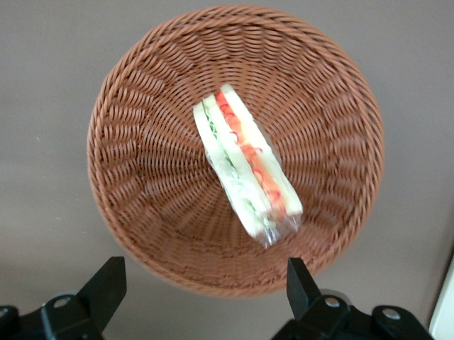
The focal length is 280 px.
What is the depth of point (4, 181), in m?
0.333
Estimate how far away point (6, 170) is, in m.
0.330
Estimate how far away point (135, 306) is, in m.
0.370
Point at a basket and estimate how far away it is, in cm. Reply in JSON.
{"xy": [142, 205], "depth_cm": 31.9}
